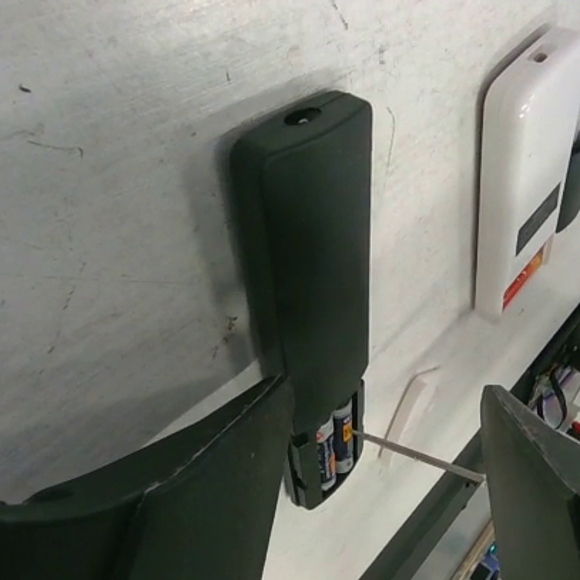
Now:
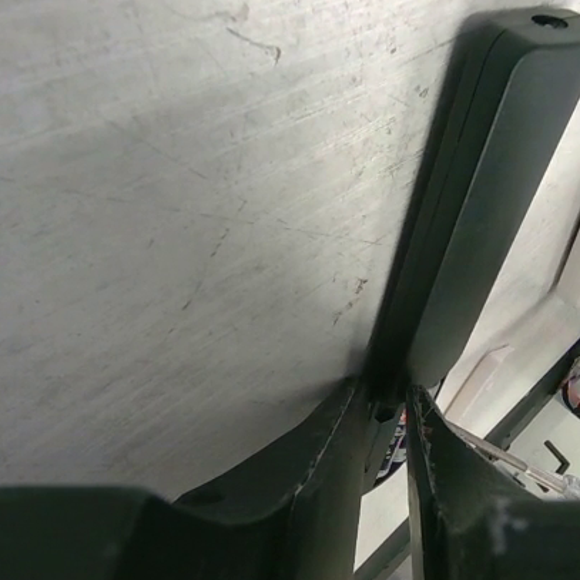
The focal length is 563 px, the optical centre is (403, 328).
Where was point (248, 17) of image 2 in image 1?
[45, 131]
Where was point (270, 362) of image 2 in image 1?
[153, 395]
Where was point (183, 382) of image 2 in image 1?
[66, 416]
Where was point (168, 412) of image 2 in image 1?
[58, 443]
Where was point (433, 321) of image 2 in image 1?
[308, 346]
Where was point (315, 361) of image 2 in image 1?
[204, 392]
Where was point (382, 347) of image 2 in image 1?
[271, 375]
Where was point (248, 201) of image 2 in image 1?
[87, 263]
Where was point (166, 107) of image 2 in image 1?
out of view
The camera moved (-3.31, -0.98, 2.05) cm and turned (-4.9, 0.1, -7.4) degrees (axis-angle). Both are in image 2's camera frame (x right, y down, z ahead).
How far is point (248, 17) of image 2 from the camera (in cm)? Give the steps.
Same point in image 1: (45, 131)
Lens distortion: small
Corrected for the turn = (45, 131) rotated by (4.9, -0.1, 7.4) degrees = (63, 28)
Parallax in x = 63 - 248 = -185 px
Pixels from centre = 63 - 403 = -340 px
Depth = (focal length * move right - pixels from centre * move ahead) / parallax = (563 * (-3.31) - (-340) * 2.05) / (-185) = (-1863.53 - (-697)) / (-185) = -1166.53 / (-185) = 6.3 cm
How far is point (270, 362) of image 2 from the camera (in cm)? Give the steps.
Same point in image 1: (153, 395)
Lens distortion: small
Corrected for the turn = (153, 395) rotated by (4.9, -0.1, 7.4) degrees = (149, 314)
Parallax in x = 149 - 270 = -121 px
Pixels from centre = 149 - 403 = -254 px
Depth = (focal length * move right - pixels from centre * move ahead) / parallax = (563 * (-3.31) - (-254) * 2.05) / (-121) = (-1863.53 - (-520.7)) / (-121) = -1342.83 / (-121) = 11.1 cm
